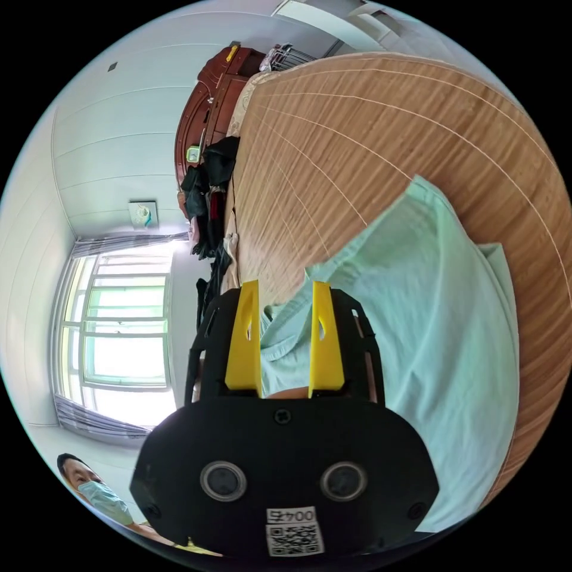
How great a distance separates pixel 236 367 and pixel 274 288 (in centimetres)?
32.9

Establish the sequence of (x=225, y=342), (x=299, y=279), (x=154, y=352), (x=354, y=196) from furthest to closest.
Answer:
(x=154, y=352) > (x=299, y=279) > (x=354, y=196) > (x=225, y=342)

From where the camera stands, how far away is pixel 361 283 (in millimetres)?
169

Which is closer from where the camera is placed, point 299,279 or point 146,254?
point 299,279

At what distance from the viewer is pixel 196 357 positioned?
0.226 ft

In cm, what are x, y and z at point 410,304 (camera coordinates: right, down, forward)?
(10.5, 1.1, 11.8)

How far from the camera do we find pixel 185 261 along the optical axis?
2250 mm

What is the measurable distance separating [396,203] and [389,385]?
0.17 metres

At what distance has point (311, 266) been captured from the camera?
26.2 centimetres

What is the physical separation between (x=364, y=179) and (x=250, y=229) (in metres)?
0.48

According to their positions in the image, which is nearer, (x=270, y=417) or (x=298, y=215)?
(x=270, y=417)

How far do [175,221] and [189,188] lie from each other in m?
1.18

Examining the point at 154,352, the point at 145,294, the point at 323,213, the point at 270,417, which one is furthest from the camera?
the point at 145,294

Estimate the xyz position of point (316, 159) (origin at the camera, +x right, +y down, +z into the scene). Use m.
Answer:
(0.050, -0.226, 0.234)

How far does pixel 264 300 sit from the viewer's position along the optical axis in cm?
44.4

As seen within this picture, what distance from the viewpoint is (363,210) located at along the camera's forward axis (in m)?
0.17

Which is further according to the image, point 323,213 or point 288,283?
point 288,283

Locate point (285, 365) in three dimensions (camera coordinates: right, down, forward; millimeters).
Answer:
(-4, 155, 327)

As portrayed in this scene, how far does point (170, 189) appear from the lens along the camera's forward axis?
5.546ft

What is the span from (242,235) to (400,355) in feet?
2.27

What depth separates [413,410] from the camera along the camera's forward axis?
9.7cm

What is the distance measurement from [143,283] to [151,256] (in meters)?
0.49

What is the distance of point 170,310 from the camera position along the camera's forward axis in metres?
1.90
